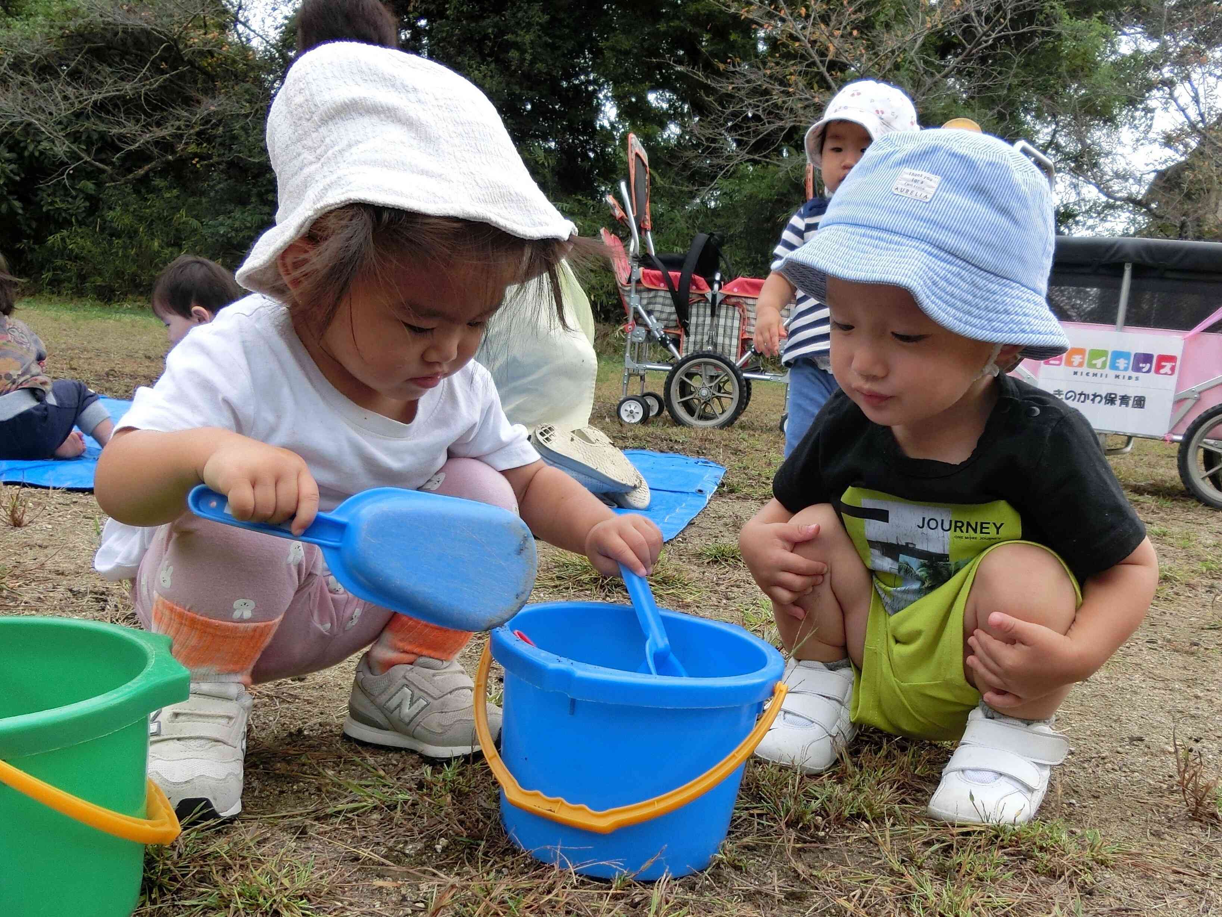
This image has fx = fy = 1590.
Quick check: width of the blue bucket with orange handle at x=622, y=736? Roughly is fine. 0.18 m
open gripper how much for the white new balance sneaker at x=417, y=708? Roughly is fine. 0.07 m
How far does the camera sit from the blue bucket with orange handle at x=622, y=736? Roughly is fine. 1.00 m
